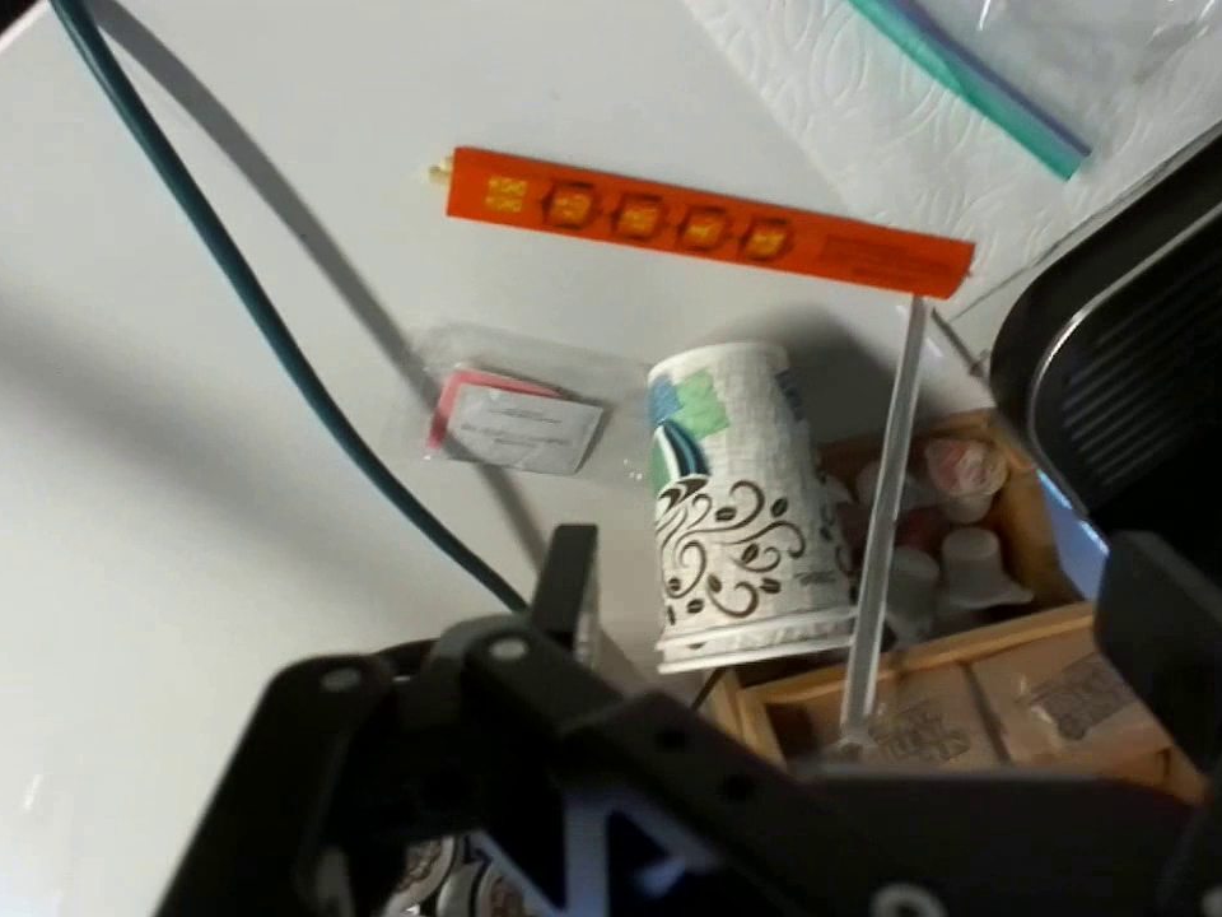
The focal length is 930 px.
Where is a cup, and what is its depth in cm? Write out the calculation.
Position in the image: (746, 530)
Endpoints: (730, 345), (757, 653)
Size in pixels = sqrt((757 - 730)^2 + (653 - 345)^2) = 309 px
Actual size ≈ 12.1 cm
Depth = focal length * actual size / size in pixels = 930 * 12.1 / 309 = 36.4 cm
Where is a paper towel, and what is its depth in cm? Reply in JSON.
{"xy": [922, 163], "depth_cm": 37.9}
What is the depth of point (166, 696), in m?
0.480
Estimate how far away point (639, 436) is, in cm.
43.6
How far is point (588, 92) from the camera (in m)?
0.336
